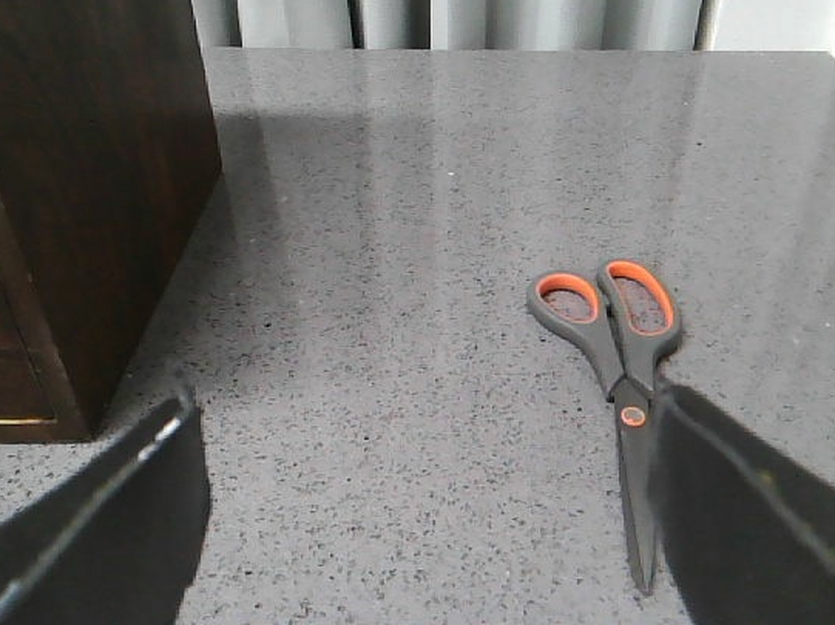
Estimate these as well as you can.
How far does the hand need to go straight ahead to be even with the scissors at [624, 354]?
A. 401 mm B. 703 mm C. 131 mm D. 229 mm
D.
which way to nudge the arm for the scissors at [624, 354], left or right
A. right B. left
A.
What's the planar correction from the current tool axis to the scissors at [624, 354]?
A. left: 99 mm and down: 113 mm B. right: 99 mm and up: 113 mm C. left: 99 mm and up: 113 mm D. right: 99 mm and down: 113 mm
D.
